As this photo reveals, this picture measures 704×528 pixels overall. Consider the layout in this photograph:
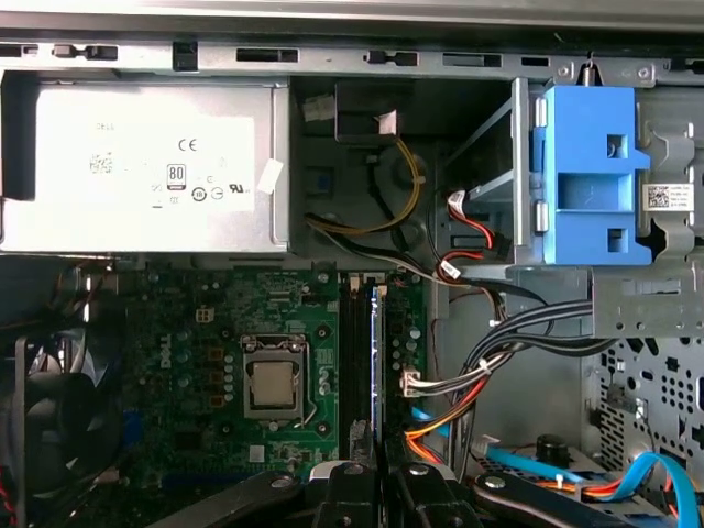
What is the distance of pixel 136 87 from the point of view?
0.645ft

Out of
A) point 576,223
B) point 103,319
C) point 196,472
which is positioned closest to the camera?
point 576,223

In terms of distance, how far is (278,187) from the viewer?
0.200 meters

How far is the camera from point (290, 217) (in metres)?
0.206

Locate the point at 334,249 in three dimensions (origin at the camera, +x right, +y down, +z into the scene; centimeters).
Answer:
(-1.2, -1.7, 35.2)

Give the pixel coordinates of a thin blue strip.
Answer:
[376, 363]

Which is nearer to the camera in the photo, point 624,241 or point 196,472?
point 624,241

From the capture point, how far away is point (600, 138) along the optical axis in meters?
0.195

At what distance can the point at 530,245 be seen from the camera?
20.3 cm

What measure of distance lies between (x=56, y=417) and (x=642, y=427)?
379mm

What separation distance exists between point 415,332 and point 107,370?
216mm

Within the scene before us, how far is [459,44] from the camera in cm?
19.4

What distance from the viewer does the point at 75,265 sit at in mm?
274

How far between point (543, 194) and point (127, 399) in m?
0.322

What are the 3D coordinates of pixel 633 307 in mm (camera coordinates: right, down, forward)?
(133, 18, 203)

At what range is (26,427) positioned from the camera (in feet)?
0.644

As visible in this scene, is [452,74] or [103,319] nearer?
[452,74]

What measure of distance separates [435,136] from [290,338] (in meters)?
0.194
